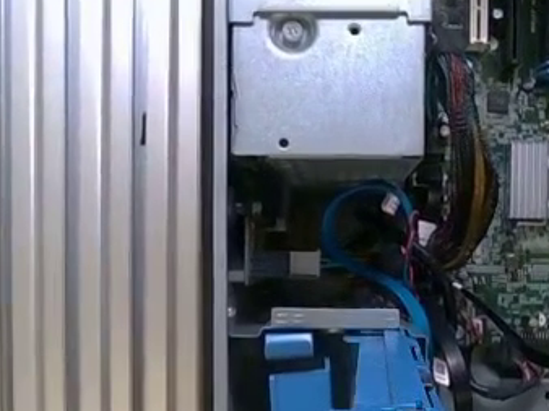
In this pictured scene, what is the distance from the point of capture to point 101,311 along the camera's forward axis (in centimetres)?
38.1

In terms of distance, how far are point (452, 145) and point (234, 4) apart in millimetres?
115

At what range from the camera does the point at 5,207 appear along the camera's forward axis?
393 mm

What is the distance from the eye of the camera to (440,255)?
11.32 inches

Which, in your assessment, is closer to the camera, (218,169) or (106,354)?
(218,169)

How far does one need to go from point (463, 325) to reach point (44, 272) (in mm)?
243

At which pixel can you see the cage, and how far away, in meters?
(309,325), 0.216 meters

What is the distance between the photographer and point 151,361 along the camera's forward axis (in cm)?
37.6

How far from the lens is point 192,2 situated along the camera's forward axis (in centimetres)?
39.3

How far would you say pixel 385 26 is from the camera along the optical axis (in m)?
0.212

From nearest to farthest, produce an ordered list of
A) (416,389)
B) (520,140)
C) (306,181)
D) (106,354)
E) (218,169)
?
1. (416,389)
2. (218,169)
3. (306,181)
4. (520,140)
5. (106,354)

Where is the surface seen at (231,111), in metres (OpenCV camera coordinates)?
(-0.013, -0.030, 0.215)

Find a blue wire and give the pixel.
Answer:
[330,233]

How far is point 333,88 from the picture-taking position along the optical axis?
212 millimetres

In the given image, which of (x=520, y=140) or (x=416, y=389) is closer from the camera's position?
(x=416, y=389)

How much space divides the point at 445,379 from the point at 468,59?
0.184 metres

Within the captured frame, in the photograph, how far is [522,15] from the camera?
1.139 feet

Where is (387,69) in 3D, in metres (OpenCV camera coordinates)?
(0.037, -0.044, 0.211)
